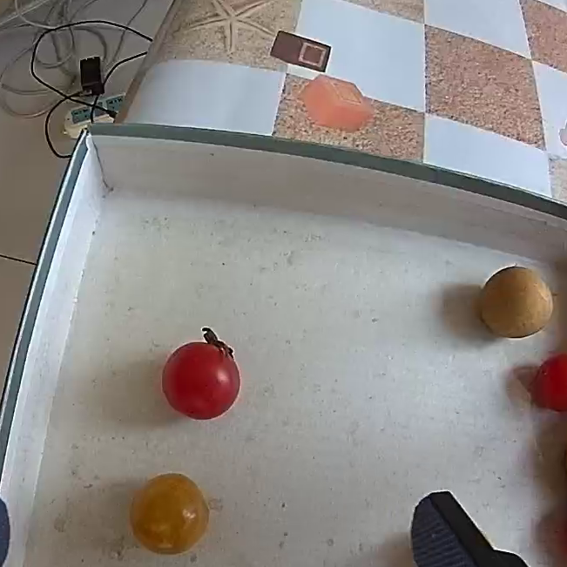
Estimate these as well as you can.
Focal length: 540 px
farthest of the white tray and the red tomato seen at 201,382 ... the white tray
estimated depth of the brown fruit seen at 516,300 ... 6 in
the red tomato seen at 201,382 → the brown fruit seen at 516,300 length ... 4 in
